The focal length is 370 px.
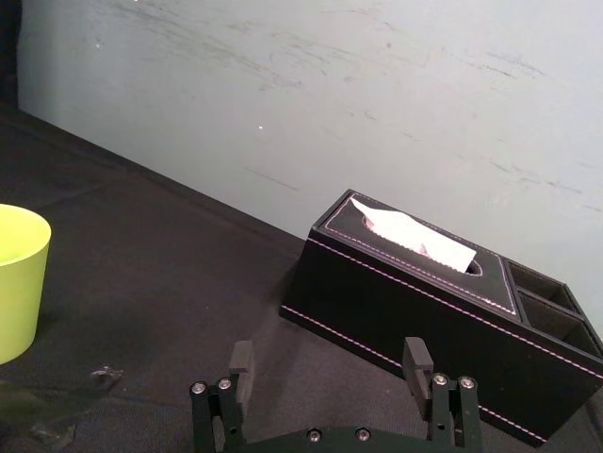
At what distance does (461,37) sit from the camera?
55.5 centimetres

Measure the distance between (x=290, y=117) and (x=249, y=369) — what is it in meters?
0.595

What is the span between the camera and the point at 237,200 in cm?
78.9

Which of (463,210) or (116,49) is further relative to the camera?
(116,49)

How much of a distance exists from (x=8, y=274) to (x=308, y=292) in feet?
0.675

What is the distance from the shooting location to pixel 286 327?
13.01 inches

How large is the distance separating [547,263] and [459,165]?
229mm

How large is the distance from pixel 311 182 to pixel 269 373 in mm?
486

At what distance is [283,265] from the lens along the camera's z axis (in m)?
0.409

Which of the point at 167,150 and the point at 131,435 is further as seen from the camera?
the point at 167,150

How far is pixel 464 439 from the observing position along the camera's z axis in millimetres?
129

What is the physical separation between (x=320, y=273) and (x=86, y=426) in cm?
18.6

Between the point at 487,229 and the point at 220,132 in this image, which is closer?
the point at 487,229

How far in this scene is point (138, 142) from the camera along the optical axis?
2.695ft

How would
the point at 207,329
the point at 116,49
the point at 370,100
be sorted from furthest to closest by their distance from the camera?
the point at 116,49
the point at 370,100
the point at 207,329

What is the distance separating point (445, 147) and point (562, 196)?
0.199m

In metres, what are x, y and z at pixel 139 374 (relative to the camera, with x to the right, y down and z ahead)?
(-0.111, 0.095, 0.247)

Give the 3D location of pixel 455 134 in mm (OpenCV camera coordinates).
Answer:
(246, -160, 605)

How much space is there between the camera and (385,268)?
0.287m

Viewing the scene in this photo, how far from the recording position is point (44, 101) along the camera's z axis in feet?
2.845

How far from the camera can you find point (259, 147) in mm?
730

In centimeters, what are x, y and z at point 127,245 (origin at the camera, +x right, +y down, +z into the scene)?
(-17.1, 1.3, 35.5)

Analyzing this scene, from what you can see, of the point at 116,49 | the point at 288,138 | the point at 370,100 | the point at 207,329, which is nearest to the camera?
the point at 207,329
